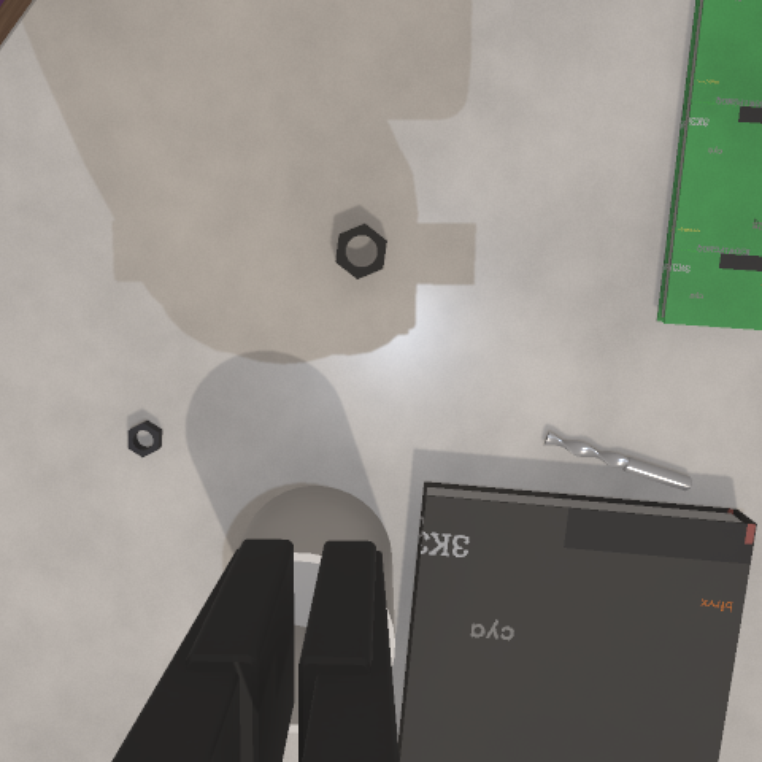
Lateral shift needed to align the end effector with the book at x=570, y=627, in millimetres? 85 millimetres right
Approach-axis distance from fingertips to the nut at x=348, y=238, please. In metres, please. roughly 0.239 metres
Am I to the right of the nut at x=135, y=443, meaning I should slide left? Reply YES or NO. YES
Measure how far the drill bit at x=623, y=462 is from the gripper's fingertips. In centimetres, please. roughly 27.1 centimetres
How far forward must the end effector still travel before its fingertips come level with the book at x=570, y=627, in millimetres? roughly 229 millimetres
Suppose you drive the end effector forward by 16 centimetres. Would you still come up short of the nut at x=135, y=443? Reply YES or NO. YES
